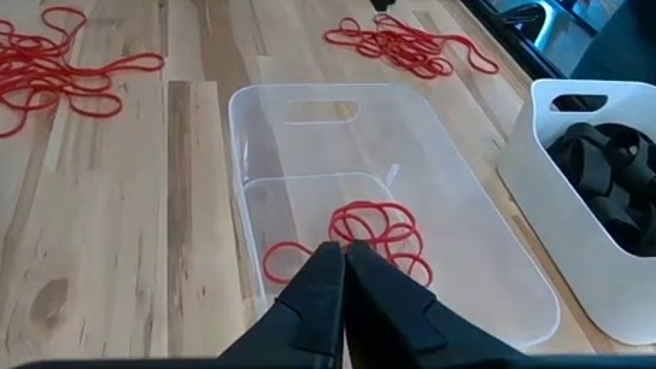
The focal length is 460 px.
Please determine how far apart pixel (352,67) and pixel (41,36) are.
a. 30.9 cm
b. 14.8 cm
a.
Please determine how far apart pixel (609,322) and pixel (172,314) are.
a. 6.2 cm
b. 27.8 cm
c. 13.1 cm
b.
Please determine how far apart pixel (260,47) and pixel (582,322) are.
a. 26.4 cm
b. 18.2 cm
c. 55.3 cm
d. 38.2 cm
d.
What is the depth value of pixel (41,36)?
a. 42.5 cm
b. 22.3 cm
a.
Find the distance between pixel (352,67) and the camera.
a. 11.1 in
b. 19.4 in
b.
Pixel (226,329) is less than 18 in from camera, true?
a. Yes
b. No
a.
